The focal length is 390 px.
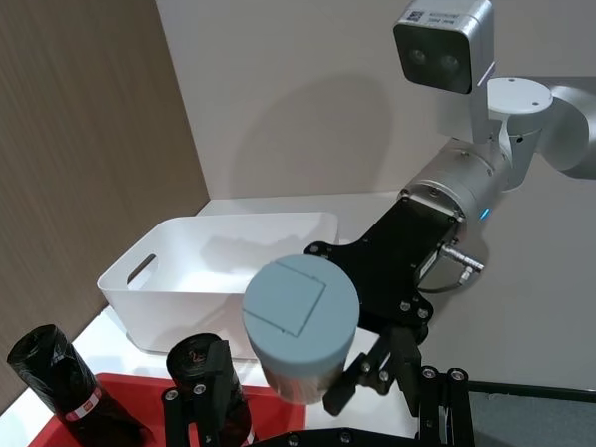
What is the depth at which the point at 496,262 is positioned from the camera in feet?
2.997

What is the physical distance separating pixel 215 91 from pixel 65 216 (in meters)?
0.426

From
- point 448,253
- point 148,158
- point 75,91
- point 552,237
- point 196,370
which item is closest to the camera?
point 448,253

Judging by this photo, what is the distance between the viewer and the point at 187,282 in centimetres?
66.3

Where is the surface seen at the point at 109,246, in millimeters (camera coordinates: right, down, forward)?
(-322, 40, 665)

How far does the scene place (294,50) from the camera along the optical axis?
776 millimetres

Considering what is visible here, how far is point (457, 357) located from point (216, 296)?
0.868 meters

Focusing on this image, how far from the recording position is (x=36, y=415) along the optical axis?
1.568ft

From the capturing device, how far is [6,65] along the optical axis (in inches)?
19.49

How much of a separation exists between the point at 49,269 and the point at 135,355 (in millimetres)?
174

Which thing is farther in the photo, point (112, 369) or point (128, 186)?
point (128, 186)

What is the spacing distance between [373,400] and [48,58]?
2.068ft

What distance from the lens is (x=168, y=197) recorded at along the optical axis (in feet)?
2.729

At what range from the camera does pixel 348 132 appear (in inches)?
32.92

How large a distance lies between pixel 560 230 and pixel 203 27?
2.851ft

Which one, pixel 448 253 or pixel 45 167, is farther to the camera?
pixel 45 167

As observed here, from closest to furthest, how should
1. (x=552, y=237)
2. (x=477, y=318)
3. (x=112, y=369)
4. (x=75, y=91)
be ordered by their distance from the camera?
(x=112, y=369) < (x=75, y=91) < (x=552, y=237) < (x=477, y=318)

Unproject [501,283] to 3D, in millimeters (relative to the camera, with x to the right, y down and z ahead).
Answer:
(486, 144, 938)

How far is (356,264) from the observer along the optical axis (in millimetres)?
243

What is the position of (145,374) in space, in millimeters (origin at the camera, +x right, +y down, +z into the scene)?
(-199, 196, 508)

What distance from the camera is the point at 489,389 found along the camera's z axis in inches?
43.67

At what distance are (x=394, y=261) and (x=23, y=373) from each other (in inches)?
12.34

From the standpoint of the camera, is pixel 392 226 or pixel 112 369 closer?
pixel 392 226
